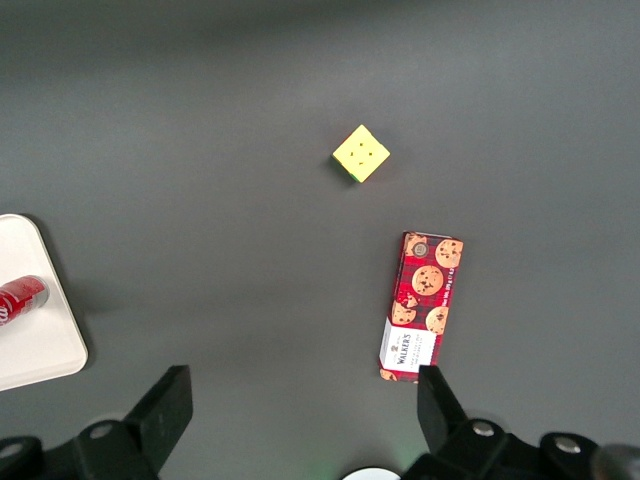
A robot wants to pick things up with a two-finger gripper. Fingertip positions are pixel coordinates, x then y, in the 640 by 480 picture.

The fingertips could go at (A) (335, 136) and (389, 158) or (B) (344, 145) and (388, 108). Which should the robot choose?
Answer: A

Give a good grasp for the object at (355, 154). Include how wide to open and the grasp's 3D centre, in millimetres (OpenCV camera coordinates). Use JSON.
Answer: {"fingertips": [[339, 135], [376, 173]], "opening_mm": 77, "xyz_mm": [48, -123, 555]}

